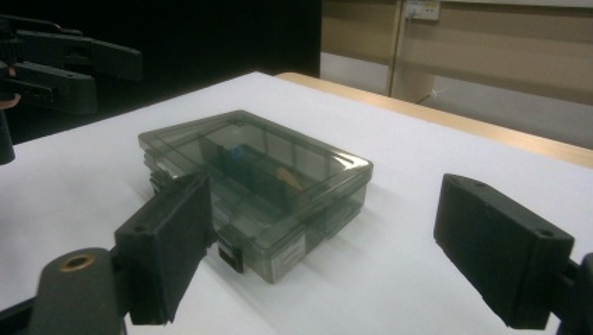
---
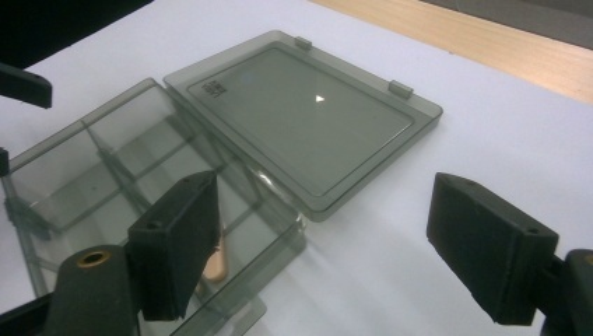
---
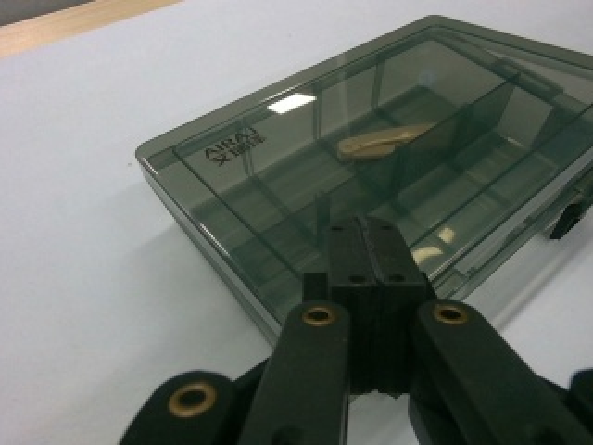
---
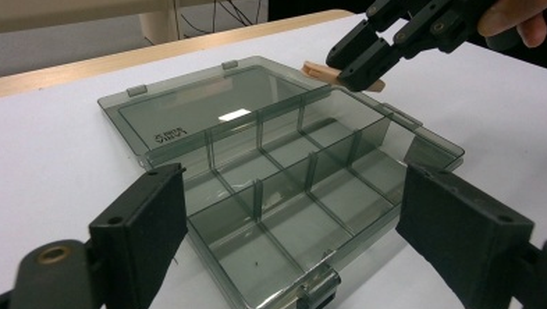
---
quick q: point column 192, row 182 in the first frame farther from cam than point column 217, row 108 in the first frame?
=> No
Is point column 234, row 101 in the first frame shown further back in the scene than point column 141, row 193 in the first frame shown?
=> Yes
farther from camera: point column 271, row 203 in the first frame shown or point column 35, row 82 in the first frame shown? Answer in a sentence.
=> Of the two, point column 271, row 203 in the first frame shown and point column 35, row 82 in the first frame shown, the farther is point column 271, row 203 in the first frame shown.
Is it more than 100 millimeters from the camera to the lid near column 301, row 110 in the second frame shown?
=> Yes
